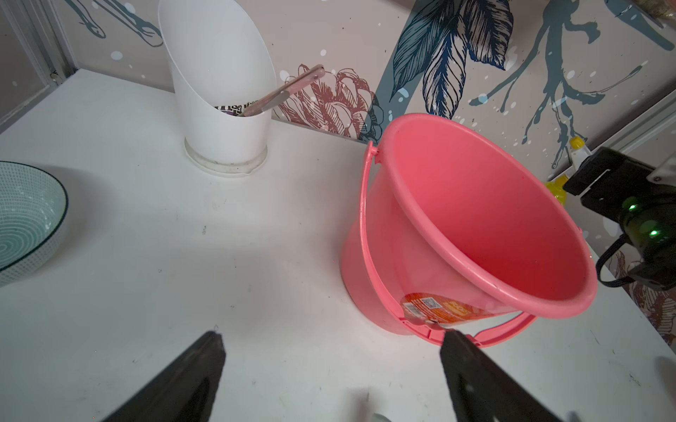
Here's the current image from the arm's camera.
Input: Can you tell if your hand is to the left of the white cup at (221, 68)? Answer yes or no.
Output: no
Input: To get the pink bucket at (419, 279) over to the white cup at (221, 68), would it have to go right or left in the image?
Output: left
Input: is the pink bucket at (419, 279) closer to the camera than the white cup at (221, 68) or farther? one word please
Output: closer
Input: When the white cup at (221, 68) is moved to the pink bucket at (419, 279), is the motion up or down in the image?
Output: down
